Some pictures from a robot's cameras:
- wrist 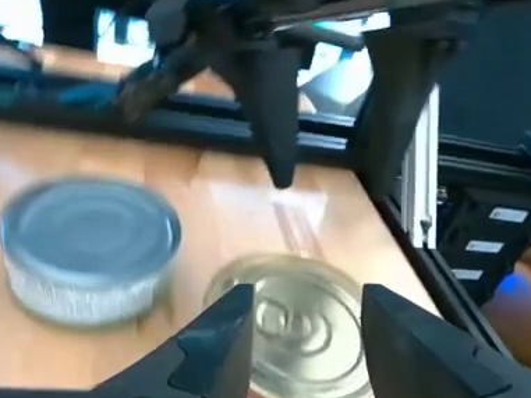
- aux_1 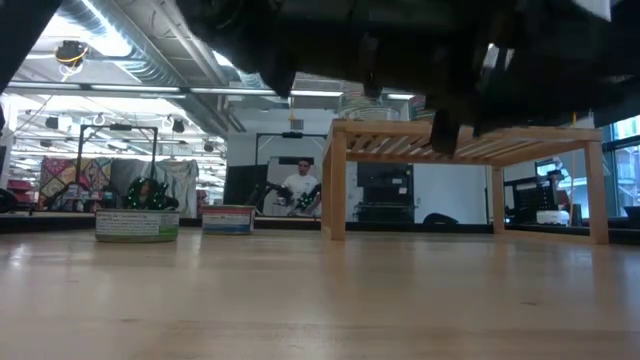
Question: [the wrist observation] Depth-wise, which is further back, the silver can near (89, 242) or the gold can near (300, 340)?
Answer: the silver can

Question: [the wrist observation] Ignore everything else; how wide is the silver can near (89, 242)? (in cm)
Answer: 7.7 cm

